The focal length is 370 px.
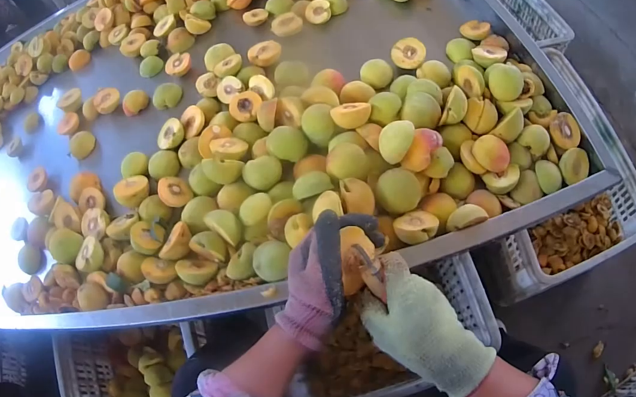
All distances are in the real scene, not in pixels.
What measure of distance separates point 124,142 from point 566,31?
1171 mm

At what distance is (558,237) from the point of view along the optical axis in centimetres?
67.8

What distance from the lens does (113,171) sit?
63.0 cm

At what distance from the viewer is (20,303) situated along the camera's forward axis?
0.505 meters

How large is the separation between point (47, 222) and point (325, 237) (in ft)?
1.921

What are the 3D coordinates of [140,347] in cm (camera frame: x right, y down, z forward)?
(-41.5, 37.1, 75.7)

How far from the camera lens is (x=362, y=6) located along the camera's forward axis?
70.8 cm

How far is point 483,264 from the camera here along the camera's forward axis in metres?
0.791

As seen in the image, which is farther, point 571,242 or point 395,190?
point 571,242

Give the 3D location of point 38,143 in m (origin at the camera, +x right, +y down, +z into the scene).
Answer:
(-0.706, -0.118, 0.725)

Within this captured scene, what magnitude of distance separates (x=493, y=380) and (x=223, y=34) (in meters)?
0.819

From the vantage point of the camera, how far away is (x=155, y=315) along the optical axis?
1.441 ft

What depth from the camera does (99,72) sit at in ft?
2.668

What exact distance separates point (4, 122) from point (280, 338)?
1029mm

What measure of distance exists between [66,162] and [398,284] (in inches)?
30.02

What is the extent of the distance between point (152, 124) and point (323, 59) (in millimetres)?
361

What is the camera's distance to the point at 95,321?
0.442 m

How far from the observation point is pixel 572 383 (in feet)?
2.146

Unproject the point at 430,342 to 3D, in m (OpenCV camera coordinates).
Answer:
(0.099, 0.128, 0.295)
